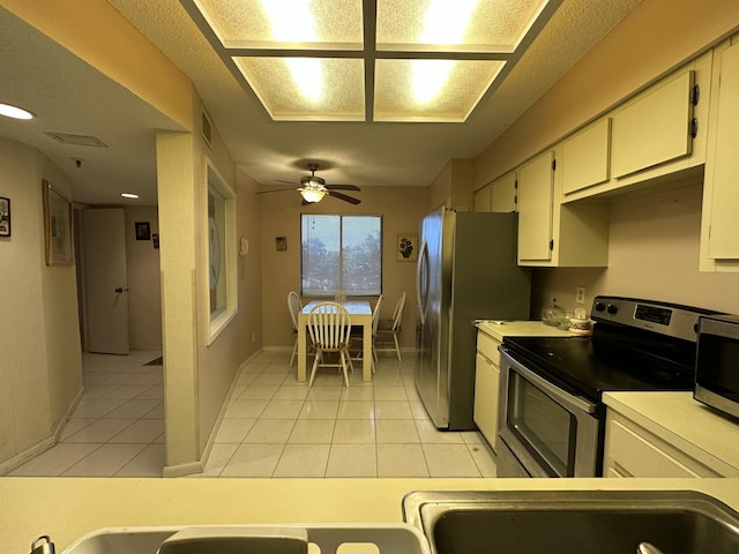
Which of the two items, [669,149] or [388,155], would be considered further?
[388,155]

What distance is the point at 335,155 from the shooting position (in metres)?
3.17

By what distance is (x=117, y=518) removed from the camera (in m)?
0.53

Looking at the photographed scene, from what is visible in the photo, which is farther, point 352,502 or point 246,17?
point 246,17

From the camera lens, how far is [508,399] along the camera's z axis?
1.75 metres

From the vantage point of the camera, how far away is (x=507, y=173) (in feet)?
8.41

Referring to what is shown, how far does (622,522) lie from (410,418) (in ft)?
7.25

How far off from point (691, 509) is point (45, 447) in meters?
3.35

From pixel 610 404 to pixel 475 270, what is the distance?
1.37 m

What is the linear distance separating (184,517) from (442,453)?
6.65 ft

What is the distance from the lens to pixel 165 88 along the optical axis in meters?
1.64

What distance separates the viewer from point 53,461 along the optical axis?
2.09 meters

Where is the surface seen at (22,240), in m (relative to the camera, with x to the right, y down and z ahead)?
(-2.28, -0.24, 2.08)

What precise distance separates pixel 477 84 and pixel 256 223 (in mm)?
3319

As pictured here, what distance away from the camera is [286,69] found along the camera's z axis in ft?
5.71

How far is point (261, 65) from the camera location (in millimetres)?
1701

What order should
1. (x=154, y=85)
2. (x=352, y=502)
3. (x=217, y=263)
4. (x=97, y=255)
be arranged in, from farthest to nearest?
(x=97, y=255)
(x=217, y=263)
(x=154, y=85)
(x=352, y=502)

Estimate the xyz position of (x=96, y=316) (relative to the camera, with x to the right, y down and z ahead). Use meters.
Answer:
(-3.73, 0.54, 4.32)

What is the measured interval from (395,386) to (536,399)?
196 centimetres

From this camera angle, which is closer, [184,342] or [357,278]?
[184,342]

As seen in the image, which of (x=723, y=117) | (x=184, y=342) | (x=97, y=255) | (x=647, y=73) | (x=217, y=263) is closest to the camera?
(x=723, y=117)

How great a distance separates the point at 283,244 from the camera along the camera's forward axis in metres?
4.58

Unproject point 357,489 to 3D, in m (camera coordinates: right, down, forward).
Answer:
(-0.02, 0.41, 0.61)
